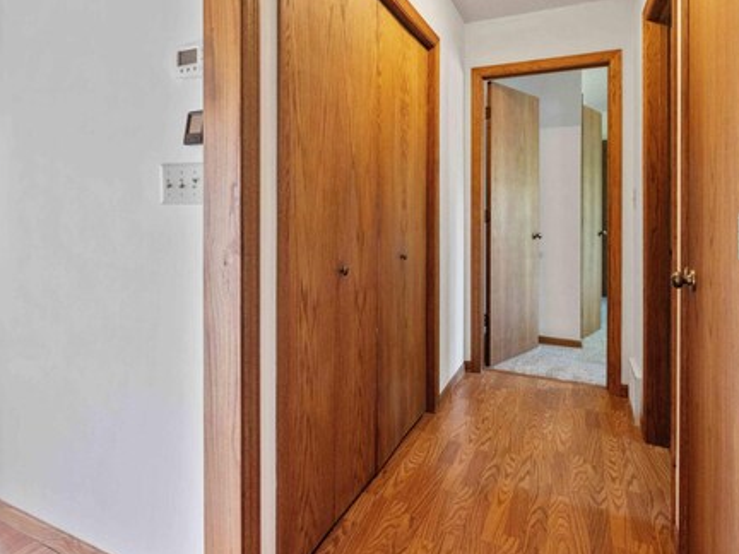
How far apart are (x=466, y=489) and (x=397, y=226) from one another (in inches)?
45.4

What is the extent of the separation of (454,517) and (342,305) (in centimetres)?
86

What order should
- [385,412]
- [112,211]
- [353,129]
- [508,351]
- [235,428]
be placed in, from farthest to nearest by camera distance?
[508,351]
[385,412]
[353,129]
[112,211]
[235,428]

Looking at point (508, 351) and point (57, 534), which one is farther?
point (508, 351)

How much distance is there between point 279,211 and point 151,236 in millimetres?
355

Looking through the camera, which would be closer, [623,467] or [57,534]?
[57,534]

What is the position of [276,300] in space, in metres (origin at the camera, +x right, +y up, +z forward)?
(-0.25, -0.06, 1.45)

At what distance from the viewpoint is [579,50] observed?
3.52 meters

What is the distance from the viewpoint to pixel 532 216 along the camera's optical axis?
453 centimetres

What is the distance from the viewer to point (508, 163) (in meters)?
4.10

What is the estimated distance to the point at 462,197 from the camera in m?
3.79

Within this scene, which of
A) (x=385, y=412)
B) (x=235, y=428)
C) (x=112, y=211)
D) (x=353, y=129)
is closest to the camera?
(x=235, y=428)

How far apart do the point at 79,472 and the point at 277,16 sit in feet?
4.81

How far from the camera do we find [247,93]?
1245 millimetres

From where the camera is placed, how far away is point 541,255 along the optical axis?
4.90m

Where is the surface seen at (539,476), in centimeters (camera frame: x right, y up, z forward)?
(70, -83, 236)

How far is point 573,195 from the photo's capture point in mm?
4715

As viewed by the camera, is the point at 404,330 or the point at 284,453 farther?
the point at 404,330

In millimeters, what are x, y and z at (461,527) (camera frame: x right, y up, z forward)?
(310, -866, 1943)

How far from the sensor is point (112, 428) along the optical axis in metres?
1.55

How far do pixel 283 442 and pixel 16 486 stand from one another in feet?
3.49

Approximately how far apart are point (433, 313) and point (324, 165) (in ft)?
4.86

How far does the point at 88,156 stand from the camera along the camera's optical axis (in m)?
1.55
